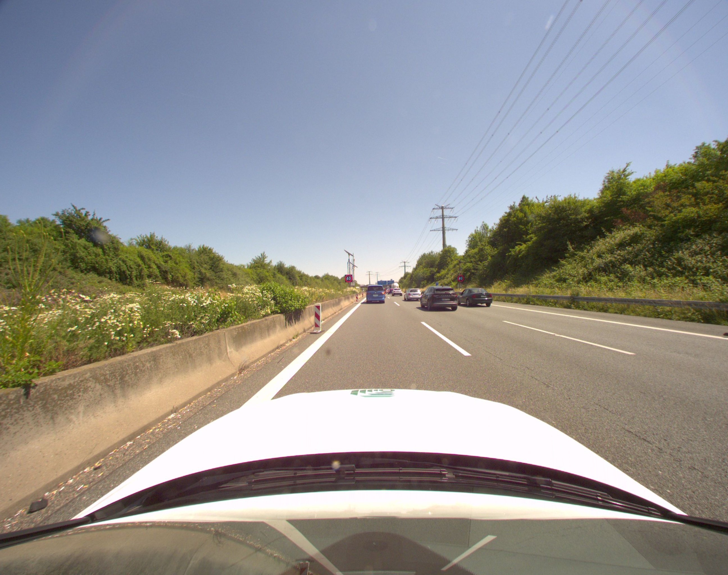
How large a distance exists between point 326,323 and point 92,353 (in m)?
9.30

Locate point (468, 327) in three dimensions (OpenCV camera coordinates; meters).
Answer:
(3.65, 1.51, 10.03)

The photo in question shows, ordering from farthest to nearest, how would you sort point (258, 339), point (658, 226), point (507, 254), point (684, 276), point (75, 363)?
point (507, 254)
point (658, 226)
point (684, 276)
point (258, 339)
point (75, 363)

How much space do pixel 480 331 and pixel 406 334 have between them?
8.37 feet

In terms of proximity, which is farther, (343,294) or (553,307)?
(343,294)

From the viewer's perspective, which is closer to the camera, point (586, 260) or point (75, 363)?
point (75, 363)

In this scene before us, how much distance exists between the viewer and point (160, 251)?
125 ft

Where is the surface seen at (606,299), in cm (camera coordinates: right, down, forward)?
(1342, 76, 1537)

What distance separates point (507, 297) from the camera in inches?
1081

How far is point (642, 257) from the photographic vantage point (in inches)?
709

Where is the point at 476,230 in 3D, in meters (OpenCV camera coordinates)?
(24.72, -12.72, 62.92)

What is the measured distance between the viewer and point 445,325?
1063 centimetres

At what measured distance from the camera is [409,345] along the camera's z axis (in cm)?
709

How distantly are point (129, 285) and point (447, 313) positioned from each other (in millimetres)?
33389

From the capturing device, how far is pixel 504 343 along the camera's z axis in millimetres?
7160

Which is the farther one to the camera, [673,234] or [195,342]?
[673,234]

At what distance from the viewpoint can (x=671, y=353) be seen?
5.81m

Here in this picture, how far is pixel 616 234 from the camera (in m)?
21.3

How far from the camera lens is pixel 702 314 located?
10658 millimetres

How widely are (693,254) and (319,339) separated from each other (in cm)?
2073

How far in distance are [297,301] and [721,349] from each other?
34.9 feet

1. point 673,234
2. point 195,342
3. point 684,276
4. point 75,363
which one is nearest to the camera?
point 75,363

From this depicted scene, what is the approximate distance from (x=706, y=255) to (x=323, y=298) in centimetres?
2100
